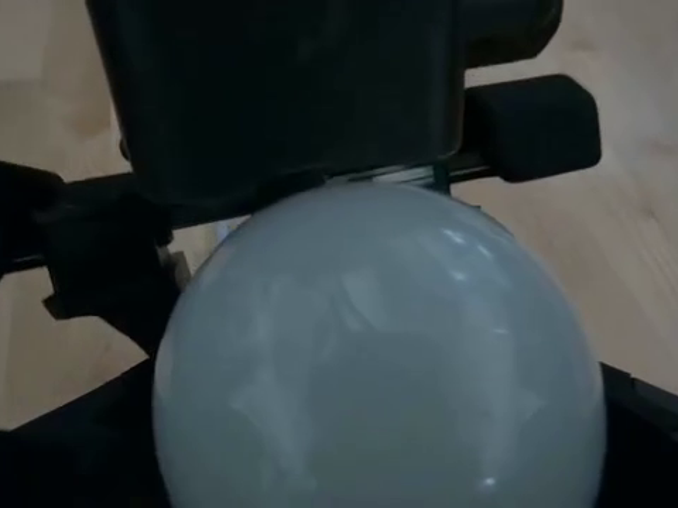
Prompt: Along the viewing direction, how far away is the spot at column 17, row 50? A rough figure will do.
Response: about 29 cm

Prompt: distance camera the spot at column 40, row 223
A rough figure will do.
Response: about 10 cm

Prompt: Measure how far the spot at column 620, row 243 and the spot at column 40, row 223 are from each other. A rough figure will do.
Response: about 28 cm

